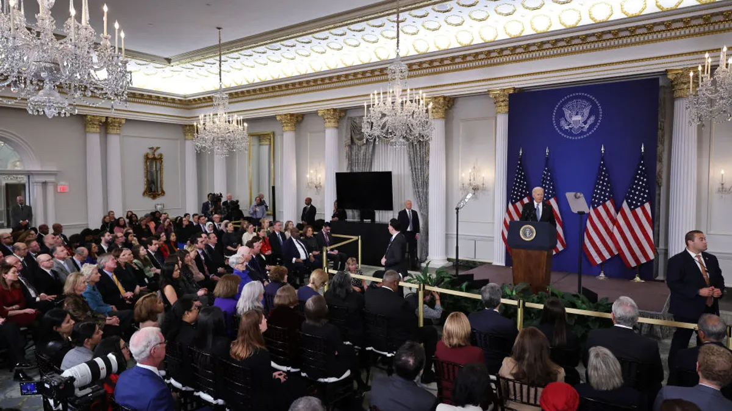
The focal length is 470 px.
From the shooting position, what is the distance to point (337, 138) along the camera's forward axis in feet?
41.5

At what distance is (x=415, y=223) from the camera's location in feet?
35.9

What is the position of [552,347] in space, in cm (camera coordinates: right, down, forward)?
(145, 110, 368)

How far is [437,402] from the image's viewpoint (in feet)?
9.42

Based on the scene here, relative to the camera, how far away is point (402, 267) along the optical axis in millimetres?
7254

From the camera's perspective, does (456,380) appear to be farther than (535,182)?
No

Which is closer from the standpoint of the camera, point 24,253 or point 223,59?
point 24,253

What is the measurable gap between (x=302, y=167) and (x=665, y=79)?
358 inches

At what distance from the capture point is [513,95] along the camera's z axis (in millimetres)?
9695

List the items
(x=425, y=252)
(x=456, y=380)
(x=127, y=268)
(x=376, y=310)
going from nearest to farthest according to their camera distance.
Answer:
(x=456, y=380)
(x=376, y=310)
(x=127, y=268)
(x=425, y=252)

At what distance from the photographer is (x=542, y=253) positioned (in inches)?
250

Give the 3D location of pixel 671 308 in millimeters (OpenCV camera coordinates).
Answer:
(3148, 1063, 4891)

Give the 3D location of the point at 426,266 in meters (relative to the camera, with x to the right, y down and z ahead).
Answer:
(0.89, 0.90, 6.96)

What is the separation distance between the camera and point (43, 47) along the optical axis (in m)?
4.58

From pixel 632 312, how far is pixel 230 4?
325 inches

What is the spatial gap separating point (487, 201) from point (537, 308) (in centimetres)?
548

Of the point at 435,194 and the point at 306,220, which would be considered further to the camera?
the point at 306,220

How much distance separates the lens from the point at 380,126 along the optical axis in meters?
8.21

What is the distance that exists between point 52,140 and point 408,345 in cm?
1372

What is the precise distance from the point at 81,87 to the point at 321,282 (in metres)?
3.69

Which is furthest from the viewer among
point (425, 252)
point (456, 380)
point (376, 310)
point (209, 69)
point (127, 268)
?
point (209, 69)

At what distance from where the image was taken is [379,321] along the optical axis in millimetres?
4383

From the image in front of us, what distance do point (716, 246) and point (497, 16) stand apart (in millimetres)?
5878
